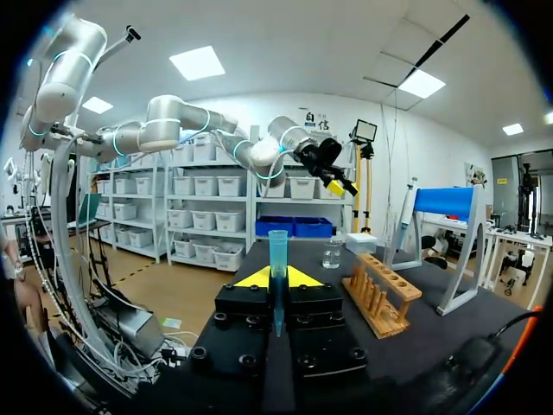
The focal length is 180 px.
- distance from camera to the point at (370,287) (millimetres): 307
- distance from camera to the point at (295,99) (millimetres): 2506
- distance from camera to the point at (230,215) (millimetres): 2034
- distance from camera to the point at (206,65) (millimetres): 1690
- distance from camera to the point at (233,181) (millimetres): 2065
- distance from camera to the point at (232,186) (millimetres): 2070
